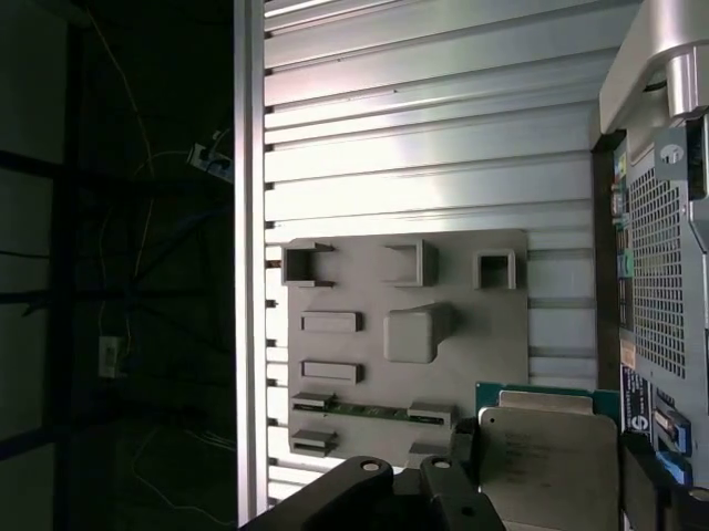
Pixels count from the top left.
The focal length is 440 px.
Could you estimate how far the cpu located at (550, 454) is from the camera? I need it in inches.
Approx. 5.8 inches

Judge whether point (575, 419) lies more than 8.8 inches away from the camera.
No

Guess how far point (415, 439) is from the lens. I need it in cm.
Approx. 35.7 centimeters

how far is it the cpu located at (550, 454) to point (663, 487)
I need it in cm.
Approx. 4.0 centimeters

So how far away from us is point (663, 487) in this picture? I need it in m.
Approx. 0.110 meters

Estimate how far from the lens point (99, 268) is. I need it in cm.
Approx. 158.2 centimeters

